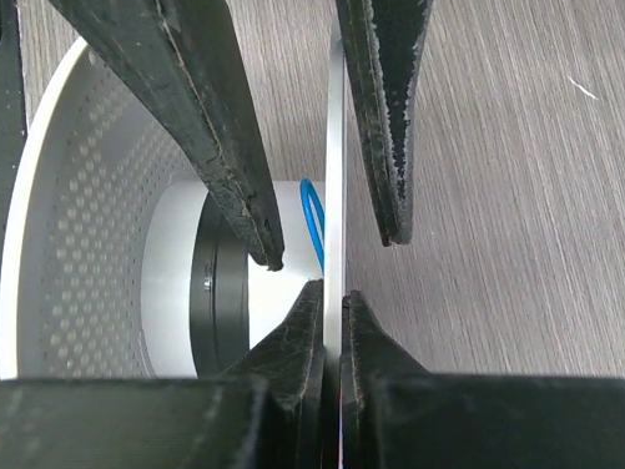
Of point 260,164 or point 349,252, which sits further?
point 349,252

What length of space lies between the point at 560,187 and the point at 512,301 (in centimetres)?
8.3

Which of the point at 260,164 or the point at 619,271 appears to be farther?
the point at 619,271

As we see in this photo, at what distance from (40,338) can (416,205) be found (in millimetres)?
244

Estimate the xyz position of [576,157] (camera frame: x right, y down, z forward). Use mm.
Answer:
(177, -51, 315)

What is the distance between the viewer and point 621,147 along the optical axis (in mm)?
315

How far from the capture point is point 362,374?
82 millimetres

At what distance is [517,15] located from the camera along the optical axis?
13.05 inches

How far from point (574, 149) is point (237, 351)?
0.270 metres

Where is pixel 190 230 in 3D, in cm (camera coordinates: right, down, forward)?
(-4.0, -0.1, 16.4)

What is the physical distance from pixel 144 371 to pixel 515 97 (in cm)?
28.7

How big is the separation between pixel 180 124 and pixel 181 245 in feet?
0.255

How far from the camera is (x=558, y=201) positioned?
12.25 inches

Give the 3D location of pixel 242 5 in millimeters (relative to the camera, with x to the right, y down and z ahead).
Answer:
(-48, -158, 340)

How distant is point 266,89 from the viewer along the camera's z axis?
33.0cm

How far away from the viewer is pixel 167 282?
160 mm

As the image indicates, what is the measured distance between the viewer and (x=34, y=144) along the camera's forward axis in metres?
0.108

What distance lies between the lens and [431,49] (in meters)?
0.330

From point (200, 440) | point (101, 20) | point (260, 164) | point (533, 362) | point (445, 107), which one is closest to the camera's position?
point (200, 440)

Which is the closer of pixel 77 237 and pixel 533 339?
pixel 77 237

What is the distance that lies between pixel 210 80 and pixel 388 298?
0.776ft

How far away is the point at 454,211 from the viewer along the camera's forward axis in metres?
0.313

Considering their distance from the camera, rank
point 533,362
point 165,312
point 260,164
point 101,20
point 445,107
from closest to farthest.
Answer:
point 101,20 < point 260,164 < point 165,312 < point 533,362 < point 445,107
